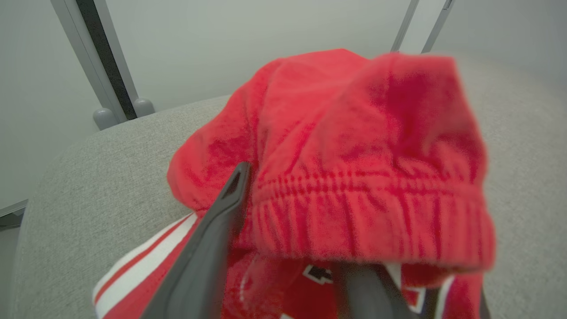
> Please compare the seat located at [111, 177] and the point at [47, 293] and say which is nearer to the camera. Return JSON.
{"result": "point at [47, 293]"}
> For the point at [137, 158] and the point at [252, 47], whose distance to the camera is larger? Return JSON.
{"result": "point at [252, 47]"}
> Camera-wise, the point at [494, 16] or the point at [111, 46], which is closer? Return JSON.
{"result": "point at [111, 46]"}
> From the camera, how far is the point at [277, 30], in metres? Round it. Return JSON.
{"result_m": 0.56}
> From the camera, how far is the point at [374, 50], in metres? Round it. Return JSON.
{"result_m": 0.86}
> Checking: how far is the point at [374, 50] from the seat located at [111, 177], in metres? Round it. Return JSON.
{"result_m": 0.96}
